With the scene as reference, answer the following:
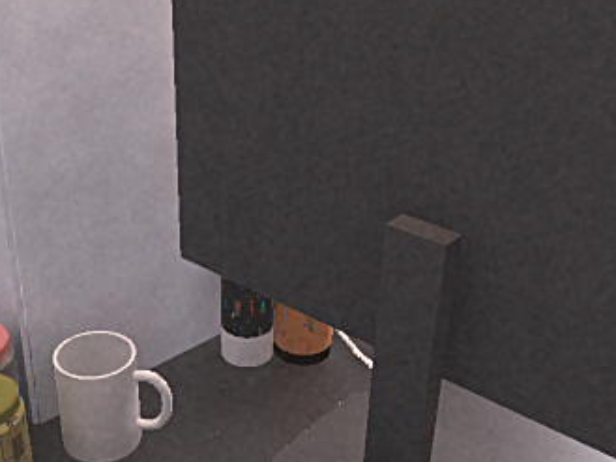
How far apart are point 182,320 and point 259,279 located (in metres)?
0.168

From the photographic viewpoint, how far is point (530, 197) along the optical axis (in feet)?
2.139

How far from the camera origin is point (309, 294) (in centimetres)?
83.0

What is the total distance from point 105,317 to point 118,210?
0.119 metres

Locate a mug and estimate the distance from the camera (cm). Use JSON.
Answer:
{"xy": [103, 401], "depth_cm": 81.1}

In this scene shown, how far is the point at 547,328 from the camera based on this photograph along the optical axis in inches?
26.85

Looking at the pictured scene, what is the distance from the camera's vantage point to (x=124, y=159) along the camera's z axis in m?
0.852

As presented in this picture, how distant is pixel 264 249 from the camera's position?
847 millimetres

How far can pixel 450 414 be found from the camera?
3.082 feet

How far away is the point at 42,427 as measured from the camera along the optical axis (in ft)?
2.907

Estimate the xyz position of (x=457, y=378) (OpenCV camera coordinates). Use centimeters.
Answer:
(12.7, 12.6, 75.4)

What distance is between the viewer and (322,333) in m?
0.993

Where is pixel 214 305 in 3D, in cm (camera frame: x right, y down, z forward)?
(-11.1, 8.9, 102.6)
